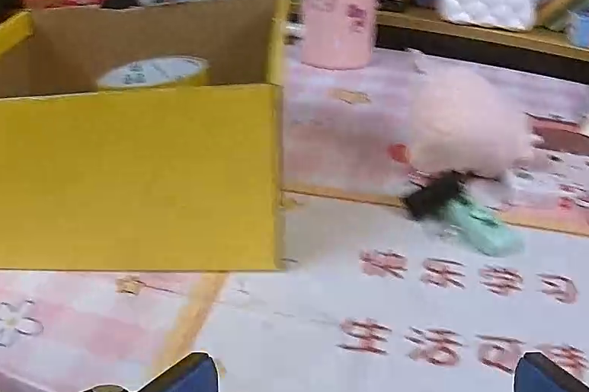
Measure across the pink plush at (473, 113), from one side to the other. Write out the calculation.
Physical size: about 7.5 cm
Edges: (468, 171), (477, 73)
Size in the image = sqrt((477 - 468)^2 + (171 - 73)^2) = 98 px
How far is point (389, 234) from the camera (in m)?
0.379
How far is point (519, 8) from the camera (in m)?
0.678
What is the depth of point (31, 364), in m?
0.258
